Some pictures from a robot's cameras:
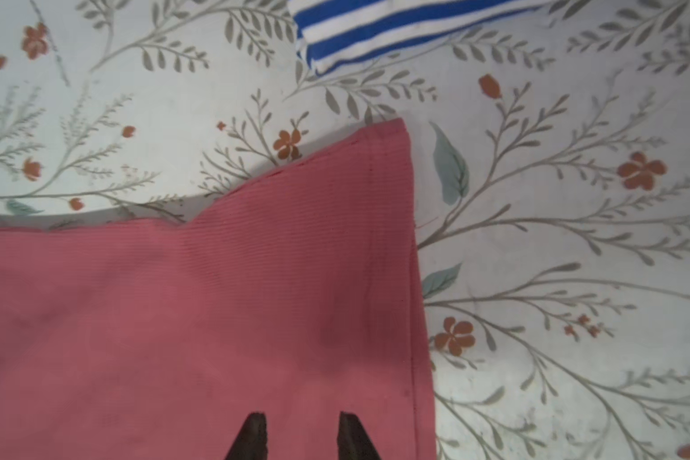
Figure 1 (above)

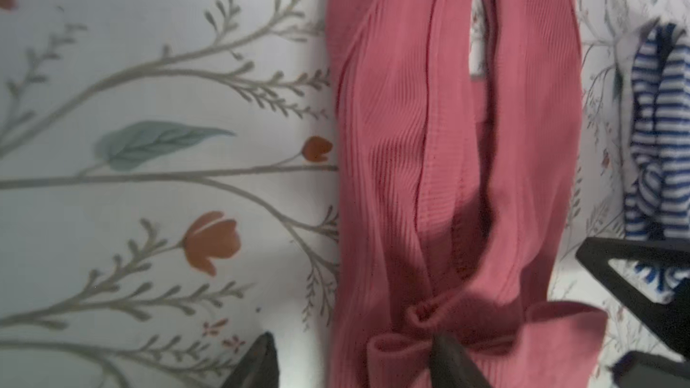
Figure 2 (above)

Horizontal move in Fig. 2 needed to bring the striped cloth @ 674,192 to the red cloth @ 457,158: left.
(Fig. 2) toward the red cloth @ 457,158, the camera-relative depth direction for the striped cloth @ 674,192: closer
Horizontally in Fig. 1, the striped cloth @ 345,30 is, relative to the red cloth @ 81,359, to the right.
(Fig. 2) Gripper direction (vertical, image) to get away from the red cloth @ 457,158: down.
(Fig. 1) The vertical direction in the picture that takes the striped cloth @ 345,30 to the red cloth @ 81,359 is down.
